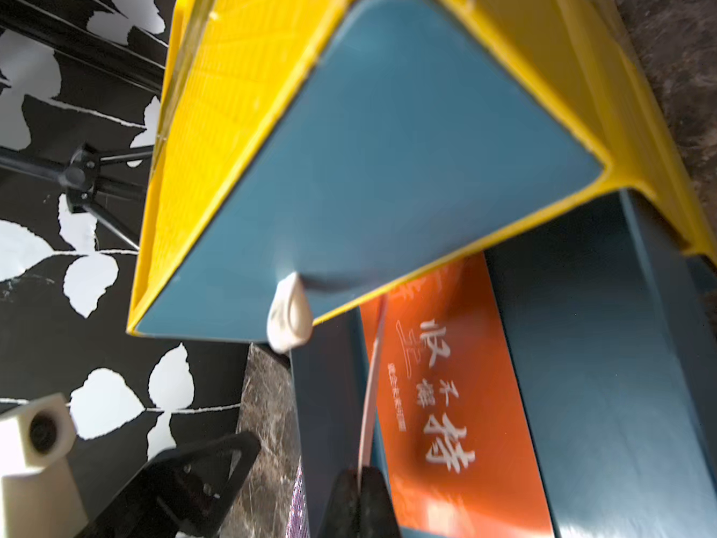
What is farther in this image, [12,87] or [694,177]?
[12,87]

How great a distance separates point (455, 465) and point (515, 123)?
0.168 metres

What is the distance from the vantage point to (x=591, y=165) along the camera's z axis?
0.075 metres

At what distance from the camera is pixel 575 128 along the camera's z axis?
0.216ft

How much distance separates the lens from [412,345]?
20.9 cm

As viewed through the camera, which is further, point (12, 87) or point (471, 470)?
point (12, 87)

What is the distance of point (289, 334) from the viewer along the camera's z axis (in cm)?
11.3

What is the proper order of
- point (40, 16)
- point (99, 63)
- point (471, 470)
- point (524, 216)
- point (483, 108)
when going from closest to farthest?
point (483, 108)
point (524, 216)
point (471, 470)
point (40, 16)
point (99, 63)

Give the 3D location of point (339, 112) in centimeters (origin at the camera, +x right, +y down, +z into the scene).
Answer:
(-0.3, -2.4, 6.0)

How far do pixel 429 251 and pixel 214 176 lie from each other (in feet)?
0.200

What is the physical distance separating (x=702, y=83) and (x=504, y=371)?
0.591ft

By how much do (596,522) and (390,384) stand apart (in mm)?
113

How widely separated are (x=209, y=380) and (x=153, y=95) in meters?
0.459

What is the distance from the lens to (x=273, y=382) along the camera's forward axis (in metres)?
0.549

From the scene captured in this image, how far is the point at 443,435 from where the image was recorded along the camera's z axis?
0.189m

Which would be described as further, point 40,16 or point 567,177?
point 40,16

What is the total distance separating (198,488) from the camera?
0.786 ft

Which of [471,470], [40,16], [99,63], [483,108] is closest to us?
[483,108]

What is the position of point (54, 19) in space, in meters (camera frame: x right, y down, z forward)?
(-0.410, -0.314, 0.486)

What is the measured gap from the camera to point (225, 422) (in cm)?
65.7

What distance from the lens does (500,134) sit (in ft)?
0.215

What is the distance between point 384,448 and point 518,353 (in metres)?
0.105

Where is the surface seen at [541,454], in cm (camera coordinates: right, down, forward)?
(7.7, 7.2, 15.1)
